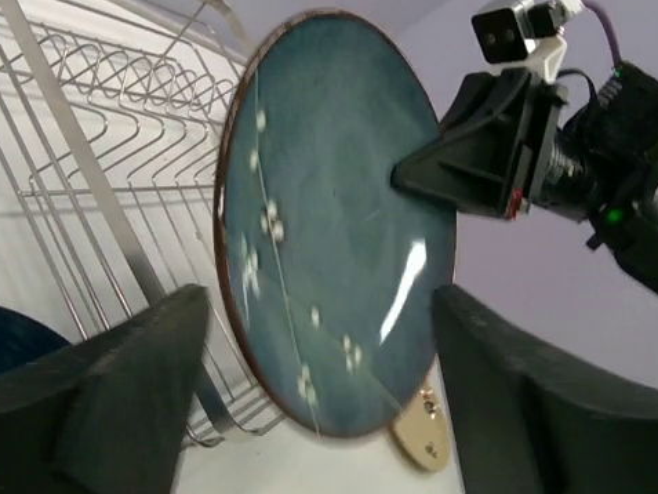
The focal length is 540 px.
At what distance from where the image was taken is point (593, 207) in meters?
0.408

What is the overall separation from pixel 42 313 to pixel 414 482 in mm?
466

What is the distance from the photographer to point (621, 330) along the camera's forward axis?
0.832m

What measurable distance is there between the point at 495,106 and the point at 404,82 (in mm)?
71

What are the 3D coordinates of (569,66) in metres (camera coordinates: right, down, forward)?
(0.395, -0.296, 0.866)

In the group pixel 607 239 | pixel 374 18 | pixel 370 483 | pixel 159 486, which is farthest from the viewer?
pixel 374 18

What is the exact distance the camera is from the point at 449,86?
37.81 inches

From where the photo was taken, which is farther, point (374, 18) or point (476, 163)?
point (374, 18)

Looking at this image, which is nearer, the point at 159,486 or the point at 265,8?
the point at 159,486

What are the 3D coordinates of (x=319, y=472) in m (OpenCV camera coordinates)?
(-0.009, 0.210, 0.508)

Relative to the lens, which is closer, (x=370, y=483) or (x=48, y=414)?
(x=48, y=414)

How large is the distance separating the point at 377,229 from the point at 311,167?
0.065 m

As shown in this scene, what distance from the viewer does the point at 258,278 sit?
0.734 ft

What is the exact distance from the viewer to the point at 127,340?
0.100 m

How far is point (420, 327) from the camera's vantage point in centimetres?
32.0

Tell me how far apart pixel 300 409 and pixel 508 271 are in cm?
75.1

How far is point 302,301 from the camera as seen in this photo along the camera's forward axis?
0.828ft

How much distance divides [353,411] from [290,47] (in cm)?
17.3

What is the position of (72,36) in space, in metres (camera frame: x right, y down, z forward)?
(-0.249, -0.204, 0.518)

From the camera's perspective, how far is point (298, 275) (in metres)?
0.251

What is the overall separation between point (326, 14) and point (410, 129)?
99mm

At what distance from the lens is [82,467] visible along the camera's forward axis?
7.9 centimetres

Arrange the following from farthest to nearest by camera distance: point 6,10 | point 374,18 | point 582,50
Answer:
point 374,18
point 582,50
point 6,10
